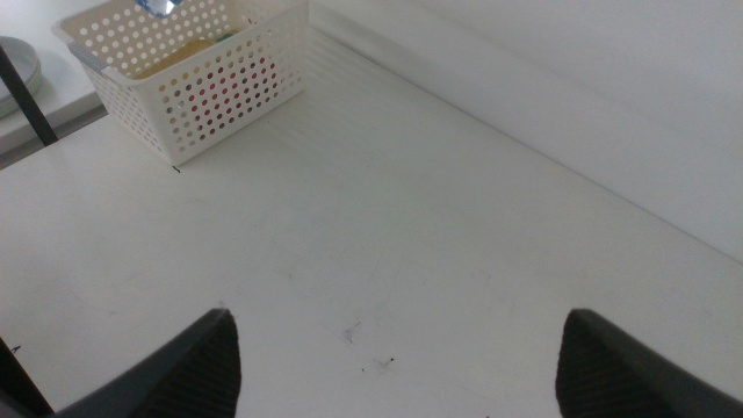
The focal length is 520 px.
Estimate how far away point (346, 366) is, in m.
0.511
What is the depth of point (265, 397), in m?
0.489
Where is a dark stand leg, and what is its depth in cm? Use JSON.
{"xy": [23, 99], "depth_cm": 63.6}
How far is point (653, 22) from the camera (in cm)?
52.1
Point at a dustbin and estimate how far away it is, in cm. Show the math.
Position in the image: (199, 99)
Opposite edges: (92, 83), (304, 83)
Size in pixels = 304 - 92 = 212 px
Actual size ≈ 27.2 cm
Distance = focal length * actual size / size in pixels = 520 * 27.2 / 212 = 66.7 cm
